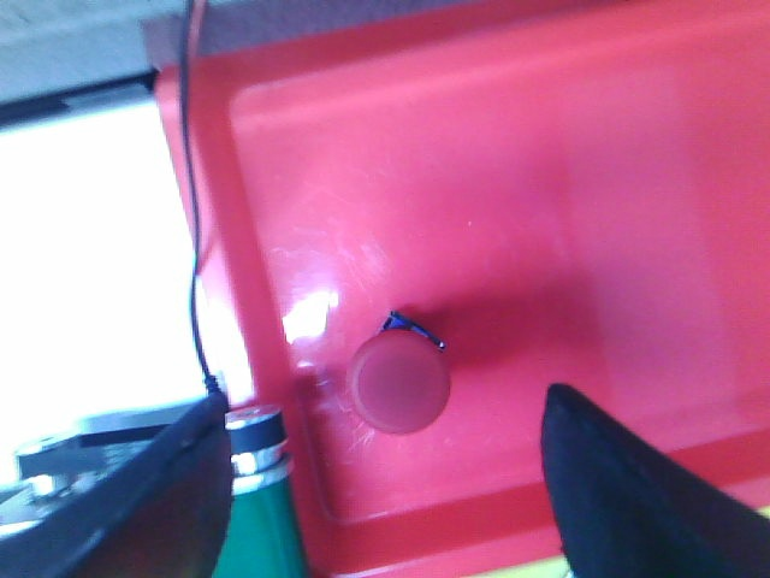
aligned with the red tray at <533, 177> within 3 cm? no
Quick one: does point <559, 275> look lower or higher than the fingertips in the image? Point <559, 275> is higher in the image.
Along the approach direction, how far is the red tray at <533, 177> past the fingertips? Around 7.4 in forward.
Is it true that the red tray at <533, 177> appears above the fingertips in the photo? Yes.
